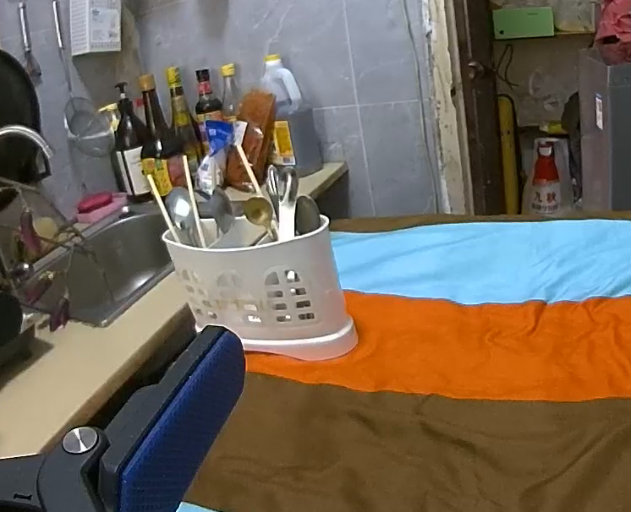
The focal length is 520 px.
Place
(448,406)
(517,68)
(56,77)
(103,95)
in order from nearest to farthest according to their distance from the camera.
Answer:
(448,406)
(56,77)
(103,95)
(517,68)

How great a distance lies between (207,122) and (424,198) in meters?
0.496

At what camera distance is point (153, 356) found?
1.961ft

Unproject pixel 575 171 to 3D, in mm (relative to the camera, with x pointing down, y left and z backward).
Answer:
(-317, -1004, -1820)

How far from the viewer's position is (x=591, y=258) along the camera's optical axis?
529mm

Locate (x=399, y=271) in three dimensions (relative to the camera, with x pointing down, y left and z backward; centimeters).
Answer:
(1.8, -9.8, -60.5)

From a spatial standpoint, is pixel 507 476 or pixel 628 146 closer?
pixel 507 476

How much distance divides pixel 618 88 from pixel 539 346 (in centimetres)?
99.1

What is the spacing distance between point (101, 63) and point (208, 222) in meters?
0.784

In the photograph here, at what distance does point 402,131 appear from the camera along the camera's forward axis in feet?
3.401

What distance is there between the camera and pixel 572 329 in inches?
17.73

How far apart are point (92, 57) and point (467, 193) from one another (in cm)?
91.6

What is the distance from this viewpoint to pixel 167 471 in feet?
0.283

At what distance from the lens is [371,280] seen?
0.602m

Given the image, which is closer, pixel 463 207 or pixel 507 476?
pixel 507 476

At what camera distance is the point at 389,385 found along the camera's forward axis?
17.55 inches

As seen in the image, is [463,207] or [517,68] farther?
[517,68]

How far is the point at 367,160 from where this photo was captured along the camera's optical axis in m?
1.095

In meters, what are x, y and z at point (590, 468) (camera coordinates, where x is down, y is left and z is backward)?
(0.153, -0.174, -0.297)

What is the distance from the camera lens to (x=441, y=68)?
95.0 centimetres

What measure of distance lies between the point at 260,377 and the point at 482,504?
0.814 ft

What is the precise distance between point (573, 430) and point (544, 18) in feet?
6.249

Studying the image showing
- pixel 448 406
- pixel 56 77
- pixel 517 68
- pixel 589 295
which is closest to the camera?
pixel 448 406
